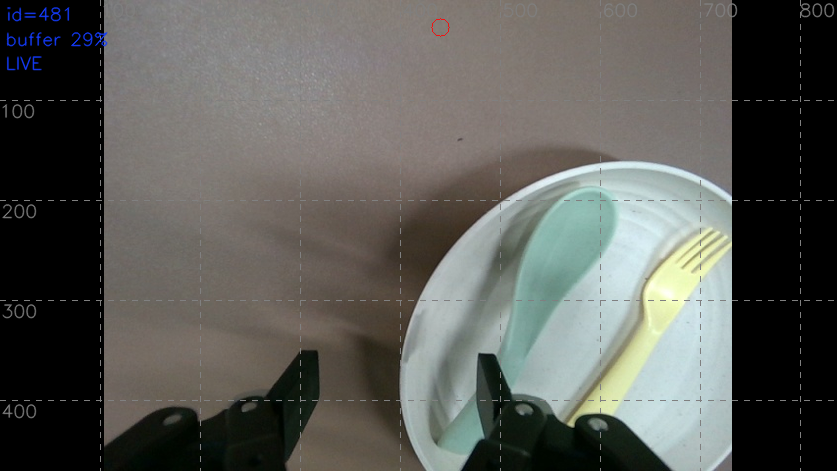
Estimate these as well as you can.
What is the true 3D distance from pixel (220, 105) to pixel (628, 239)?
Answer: about 20.6 cm
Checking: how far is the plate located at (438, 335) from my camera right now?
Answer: about 18.9 cm
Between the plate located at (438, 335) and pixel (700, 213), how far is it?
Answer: about 14.6 cm
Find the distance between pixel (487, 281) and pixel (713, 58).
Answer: about 15.8 cm
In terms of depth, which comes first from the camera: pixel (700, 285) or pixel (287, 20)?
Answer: pixel (287, 20)
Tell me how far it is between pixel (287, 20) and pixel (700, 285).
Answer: about 24.4 cm
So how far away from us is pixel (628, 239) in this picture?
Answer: about 19.9 cm
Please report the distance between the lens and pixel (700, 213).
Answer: about 19.1 cm
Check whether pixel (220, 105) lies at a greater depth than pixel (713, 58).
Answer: no
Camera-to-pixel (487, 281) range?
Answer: about 19.1 cm
